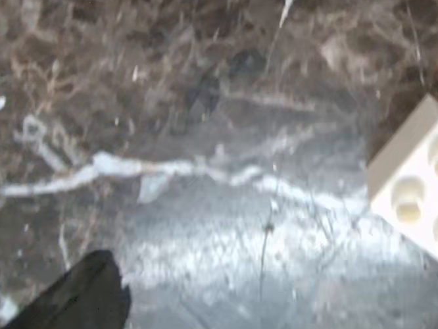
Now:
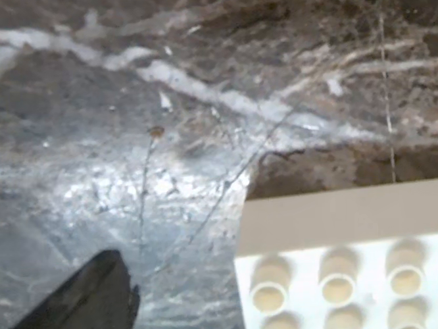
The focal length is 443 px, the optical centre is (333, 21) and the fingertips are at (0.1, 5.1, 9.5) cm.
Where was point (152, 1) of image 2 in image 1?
[261, 133]
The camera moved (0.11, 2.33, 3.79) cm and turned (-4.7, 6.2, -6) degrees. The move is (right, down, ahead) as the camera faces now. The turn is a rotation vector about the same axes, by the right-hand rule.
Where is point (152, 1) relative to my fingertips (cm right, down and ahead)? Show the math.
Same point in image 1: (261, 133)
Lens distortion: small, but non-square pixels can throw off triangulation
Depth ≈ 10.5 cm
Right of the camera = (x - centre x) * depth / focal length = (152 - 333) * 10.5 / 443 = -4.3 cm
Down from the camera = (y - centre y) * depth / focal length = (1 - 21) * 10.5 / 443 = -0.5 cm
Offset = (right, down, depth) - fingertips = (-4.3, -0.5, 10.5) - (0.1, 5.1, 9.5) = (-4.4, -5.6, 1.0) cm
Between the fingers? no
